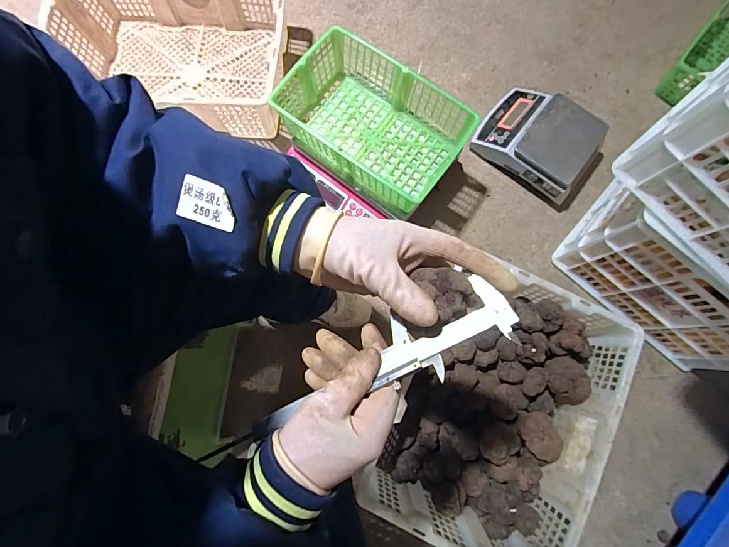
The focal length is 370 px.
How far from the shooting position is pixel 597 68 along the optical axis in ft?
3.106

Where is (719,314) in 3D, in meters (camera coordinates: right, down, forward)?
(0.586, 0.068, 0.612)

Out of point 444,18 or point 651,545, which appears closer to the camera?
point 651,545

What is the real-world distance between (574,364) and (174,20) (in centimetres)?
117.0

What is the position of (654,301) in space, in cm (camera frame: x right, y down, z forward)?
(54.9, 5.2, 70.2)

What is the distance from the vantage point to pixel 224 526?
229 mm

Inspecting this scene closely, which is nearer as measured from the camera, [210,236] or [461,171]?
[210,236]

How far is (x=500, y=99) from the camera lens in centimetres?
88.1

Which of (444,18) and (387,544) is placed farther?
(444,18)

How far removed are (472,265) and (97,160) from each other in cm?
27.8

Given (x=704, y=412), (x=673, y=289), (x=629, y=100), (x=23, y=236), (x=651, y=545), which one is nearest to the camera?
(x=23, y=236)

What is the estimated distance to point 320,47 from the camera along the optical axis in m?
0.699

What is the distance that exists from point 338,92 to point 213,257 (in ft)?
2.071

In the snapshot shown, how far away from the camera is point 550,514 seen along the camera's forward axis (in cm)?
65.7

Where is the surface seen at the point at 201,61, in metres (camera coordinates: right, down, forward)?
(-0.393, -0.512, 0.891)

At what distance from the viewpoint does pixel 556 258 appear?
32.46 inches

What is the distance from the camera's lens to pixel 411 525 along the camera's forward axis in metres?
0.577

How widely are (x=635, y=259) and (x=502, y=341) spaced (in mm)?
272

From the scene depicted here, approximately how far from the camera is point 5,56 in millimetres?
202

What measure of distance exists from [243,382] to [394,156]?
56.2cm

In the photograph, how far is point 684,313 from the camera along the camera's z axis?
668mm

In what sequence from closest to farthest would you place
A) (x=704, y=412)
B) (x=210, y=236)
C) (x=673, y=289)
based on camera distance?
(x=210, y=236), (x=673, y=289), (x=704, y=412)

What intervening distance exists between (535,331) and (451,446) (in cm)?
26.7
